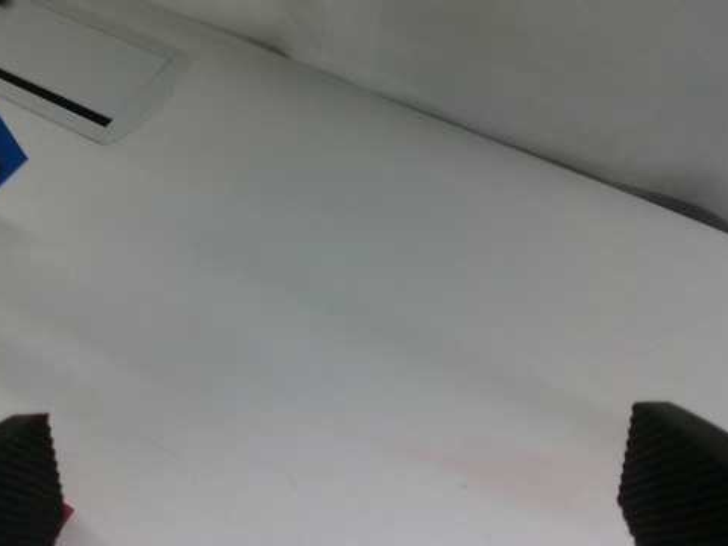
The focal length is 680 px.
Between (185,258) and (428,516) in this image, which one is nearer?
(428,516)

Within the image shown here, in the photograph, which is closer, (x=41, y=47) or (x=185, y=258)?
(x=185, y=258)

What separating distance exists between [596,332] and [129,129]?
1.350 ft

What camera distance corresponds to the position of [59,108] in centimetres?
58.7

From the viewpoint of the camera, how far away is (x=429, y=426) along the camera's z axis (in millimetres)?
463

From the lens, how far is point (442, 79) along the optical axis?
0.58 m

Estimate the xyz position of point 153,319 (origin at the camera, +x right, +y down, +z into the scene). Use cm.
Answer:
(-15.3, 3.4, 48.9)

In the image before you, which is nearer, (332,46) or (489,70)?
(489,70)

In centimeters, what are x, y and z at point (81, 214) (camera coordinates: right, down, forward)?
(-22.5, -4.7, 53.1)

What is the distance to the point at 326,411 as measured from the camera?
0.46 meters

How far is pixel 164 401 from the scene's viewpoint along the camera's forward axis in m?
0.46

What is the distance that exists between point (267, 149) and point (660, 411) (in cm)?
50.0

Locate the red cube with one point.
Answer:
(61,516)

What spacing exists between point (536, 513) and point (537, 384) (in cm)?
8.7

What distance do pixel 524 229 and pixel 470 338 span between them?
0.358 ft

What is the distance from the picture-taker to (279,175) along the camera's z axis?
22.31 inches

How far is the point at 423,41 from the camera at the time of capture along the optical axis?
554 millimetres

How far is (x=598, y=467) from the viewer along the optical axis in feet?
1.50
